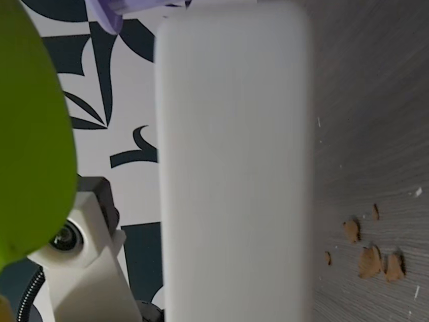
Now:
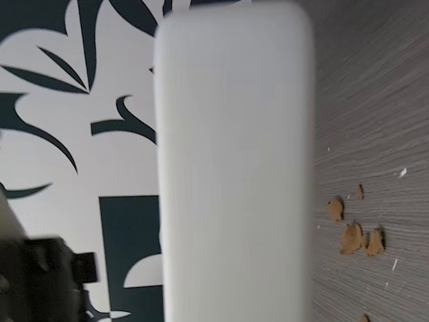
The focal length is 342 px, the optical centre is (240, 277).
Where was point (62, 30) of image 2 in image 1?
[79, 72]
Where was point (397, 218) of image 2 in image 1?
[415, 242]
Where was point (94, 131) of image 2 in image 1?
[114, 163]
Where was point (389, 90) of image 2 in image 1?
[397, 103]
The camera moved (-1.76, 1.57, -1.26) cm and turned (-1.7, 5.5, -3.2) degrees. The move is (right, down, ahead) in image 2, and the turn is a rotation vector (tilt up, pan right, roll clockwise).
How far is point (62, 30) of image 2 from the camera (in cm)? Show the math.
In image 1: (79, 72)
Lens distortion: small, but non-square pixels can throw off triangulation
Depth by eye ≈ 56.5 cm
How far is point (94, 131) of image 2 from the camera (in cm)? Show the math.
In image 1: (114, 163)
Lens distortion: small, but non-square pixels can throw off triangulation
Depth by eye ≈ 59.8 cm
